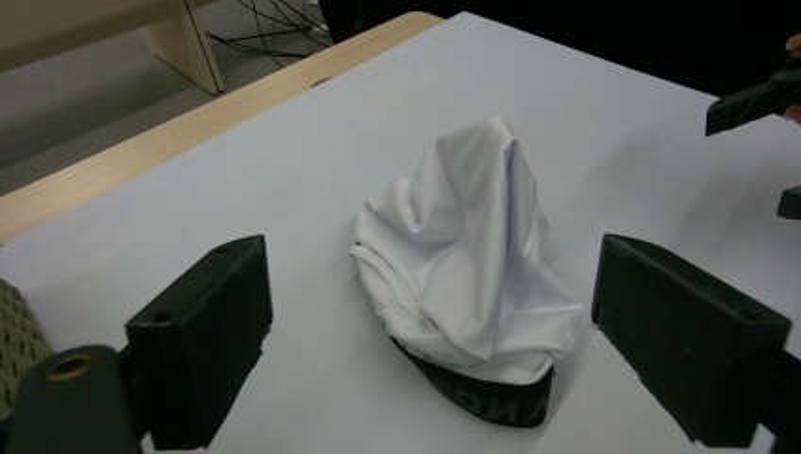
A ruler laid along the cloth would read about 16.6 cm.
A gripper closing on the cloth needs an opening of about 9.6 cm.
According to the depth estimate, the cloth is 22.6 cm from the camera.
